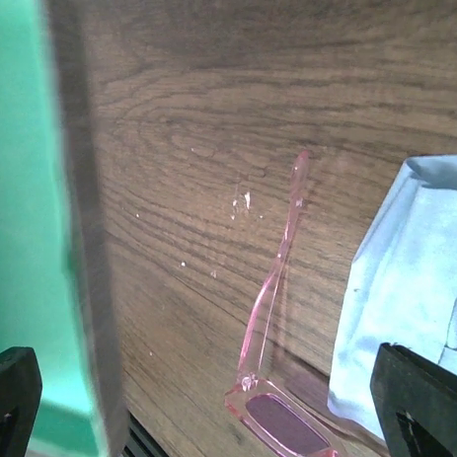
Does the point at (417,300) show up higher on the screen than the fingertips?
Yes.
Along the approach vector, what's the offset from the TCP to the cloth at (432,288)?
6.8 centimeters in the pointing direction.
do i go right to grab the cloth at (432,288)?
yes
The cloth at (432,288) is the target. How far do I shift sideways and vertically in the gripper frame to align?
You'd move 9.8 centimeters right and 2.2 centimeters down.
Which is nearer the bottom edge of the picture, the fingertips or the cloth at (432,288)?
The fingertips are nearer the bottom of the picture than the cloth at (432,288).
